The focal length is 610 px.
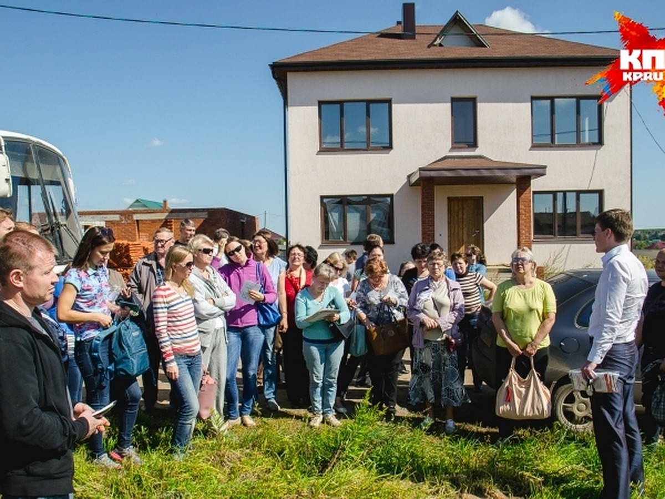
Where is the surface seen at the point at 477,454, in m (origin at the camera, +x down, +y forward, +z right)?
(1.78, 5.25, 1.26)

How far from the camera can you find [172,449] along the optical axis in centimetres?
510

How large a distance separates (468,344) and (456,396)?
1.59 meters

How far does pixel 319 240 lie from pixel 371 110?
4.59m

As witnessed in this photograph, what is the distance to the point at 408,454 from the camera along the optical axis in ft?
16.7

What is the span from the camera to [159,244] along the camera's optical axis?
21.1 ft

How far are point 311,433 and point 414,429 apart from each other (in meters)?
1.03

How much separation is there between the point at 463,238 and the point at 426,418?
1419 centimetres

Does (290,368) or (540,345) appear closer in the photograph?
(540,345)

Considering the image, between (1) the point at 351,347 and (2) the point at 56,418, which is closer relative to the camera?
(2) the point at 56,418

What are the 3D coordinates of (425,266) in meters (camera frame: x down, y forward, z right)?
(0.19, 6.82, 1.05)

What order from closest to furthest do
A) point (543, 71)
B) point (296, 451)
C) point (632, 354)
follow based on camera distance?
point (632, 354)
point (296, 451)
point (543, 71)

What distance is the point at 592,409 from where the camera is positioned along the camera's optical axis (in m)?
4.25

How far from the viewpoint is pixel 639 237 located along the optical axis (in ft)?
109

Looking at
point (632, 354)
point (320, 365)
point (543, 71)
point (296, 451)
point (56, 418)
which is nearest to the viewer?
point (56, 418)

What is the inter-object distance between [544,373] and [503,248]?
14.4 m

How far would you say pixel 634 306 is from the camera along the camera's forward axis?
4184mm

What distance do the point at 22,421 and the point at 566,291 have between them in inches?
211

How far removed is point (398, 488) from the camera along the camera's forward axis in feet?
14.6

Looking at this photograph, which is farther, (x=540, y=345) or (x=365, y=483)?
(x=540, y=345)

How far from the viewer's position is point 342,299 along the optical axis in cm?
650

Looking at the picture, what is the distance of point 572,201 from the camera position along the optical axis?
2009cm

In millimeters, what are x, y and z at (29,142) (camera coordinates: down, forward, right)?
(-1383, 7863, -3927)
